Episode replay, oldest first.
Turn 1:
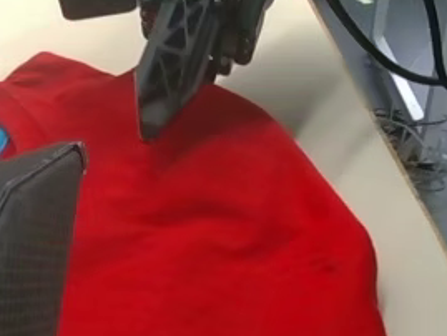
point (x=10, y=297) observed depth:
7.2 cm
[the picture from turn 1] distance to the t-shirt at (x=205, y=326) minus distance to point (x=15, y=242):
15.5 cm
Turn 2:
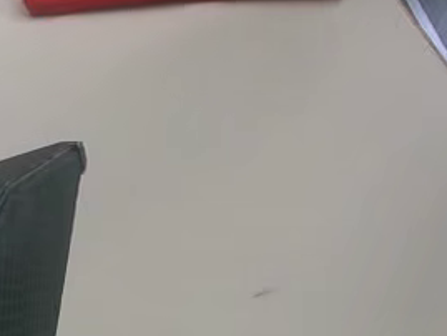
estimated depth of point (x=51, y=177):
8.7 cm
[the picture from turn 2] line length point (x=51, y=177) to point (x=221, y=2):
35.9 cm
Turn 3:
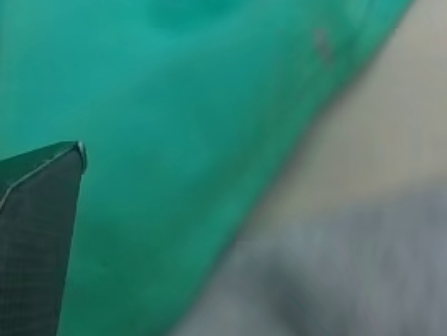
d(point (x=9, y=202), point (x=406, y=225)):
10.9 cm
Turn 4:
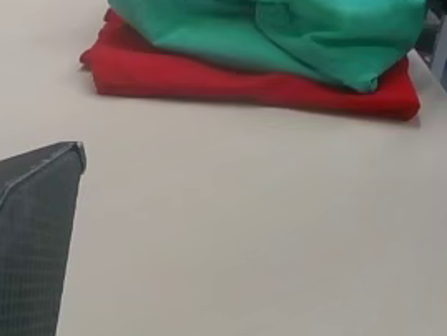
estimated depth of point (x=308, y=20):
41.0 cm
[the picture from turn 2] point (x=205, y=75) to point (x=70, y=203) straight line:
25.8 cm
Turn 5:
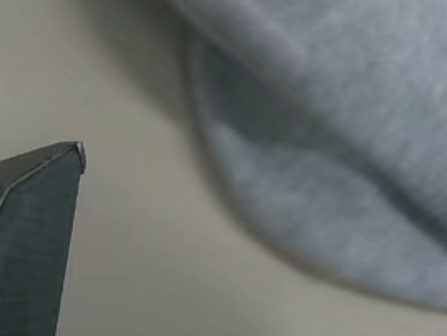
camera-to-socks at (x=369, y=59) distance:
13.8 cm
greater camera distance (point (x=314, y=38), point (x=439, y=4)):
point (x=439, y=4)
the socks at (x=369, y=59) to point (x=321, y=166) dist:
2.6 cm
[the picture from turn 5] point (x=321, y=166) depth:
14.4 cm
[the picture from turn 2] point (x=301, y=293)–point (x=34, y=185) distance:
15.0 cm
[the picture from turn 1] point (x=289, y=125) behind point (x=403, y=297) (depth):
10.4 cm
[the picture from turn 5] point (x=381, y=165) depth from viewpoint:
14.5 cm
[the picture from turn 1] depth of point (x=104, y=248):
25.8 cm
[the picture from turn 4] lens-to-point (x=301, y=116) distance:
41.5 cm
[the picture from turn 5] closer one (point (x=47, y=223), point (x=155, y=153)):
point (x=47, y=223)
